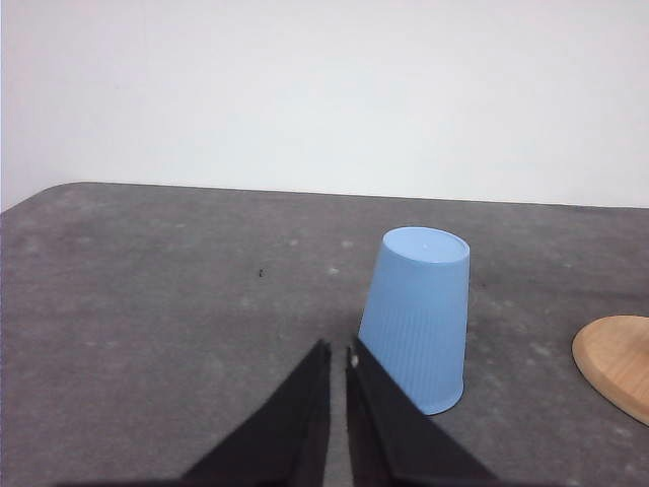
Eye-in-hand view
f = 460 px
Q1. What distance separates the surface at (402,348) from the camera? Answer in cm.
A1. It's 30.1 centimetres away.

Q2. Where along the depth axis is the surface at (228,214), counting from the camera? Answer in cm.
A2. 62.9 centimetres or so.

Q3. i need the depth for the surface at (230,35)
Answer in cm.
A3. Maybe 64.1 centimetres.

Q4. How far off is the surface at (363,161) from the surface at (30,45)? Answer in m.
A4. ~0.495 metres

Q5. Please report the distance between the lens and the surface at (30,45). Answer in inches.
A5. It's 25.1 inches away.

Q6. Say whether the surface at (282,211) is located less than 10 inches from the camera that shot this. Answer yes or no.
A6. No.

